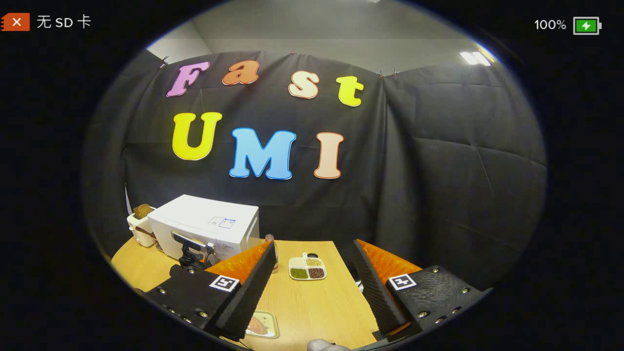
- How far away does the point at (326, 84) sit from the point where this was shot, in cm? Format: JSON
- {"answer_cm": 82.7}
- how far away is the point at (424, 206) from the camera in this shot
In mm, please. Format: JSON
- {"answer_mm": 605}
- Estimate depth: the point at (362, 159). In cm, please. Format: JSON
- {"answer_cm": 92.5}
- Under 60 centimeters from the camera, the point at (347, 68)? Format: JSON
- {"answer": false}
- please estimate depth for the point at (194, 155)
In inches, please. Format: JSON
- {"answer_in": 26.6}
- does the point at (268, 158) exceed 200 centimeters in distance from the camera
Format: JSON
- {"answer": false}
